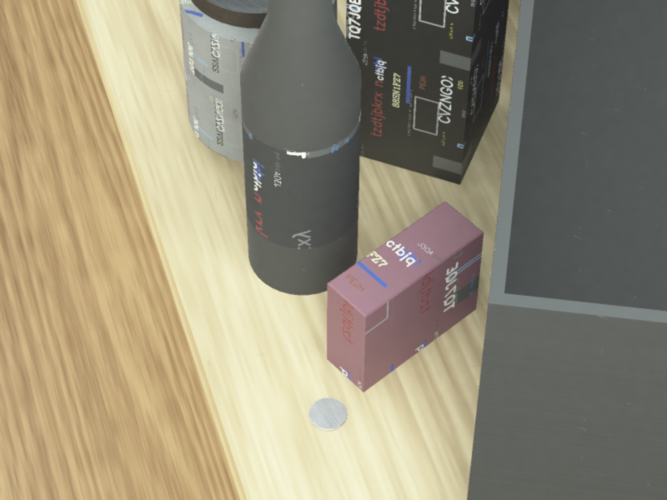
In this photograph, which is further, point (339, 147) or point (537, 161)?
point (537, 161)

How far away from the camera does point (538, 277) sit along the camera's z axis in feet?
3.43

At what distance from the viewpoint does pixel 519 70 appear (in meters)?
0.84

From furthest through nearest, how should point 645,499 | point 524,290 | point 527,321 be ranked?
point 524,290 > point 645,499 > point 527,321

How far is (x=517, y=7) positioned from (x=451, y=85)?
17.0 centimetres

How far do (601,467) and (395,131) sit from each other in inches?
11.75

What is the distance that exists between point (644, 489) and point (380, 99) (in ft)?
1.00

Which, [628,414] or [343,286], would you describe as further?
[343,286]

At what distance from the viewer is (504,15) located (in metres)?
1.07

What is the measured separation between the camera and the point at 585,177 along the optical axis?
42.94 inches

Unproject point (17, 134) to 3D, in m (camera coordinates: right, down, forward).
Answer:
(-0.331, -0.121, 2.017)

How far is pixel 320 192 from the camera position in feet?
3.21

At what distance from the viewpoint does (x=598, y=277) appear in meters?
1.04

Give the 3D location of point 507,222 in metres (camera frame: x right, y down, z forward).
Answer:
(0.071, -0.011, 0.786)

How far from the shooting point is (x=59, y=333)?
1.85m

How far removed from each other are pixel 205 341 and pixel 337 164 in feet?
0.41

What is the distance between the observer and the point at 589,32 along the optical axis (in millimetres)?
1164

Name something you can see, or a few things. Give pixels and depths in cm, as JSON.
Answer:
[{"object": "box", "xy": [403, 296], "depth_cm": 96.3}]
